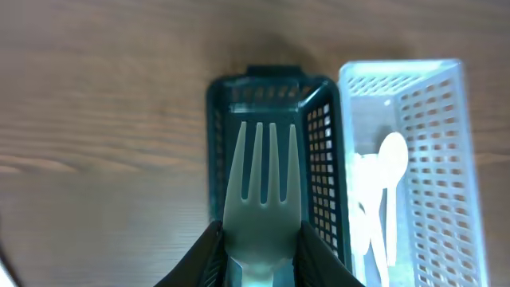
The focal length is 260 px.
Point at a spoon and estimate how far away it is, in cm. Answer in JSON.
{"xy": [394, 159], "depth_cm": 32.4}
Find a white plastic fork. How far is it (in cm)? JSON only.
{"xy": [260, 226], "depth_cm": 8.7}
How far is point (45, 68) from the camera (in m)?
0.303
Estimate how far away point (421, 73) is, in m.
0.275
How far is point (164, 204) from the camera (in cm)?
30.7
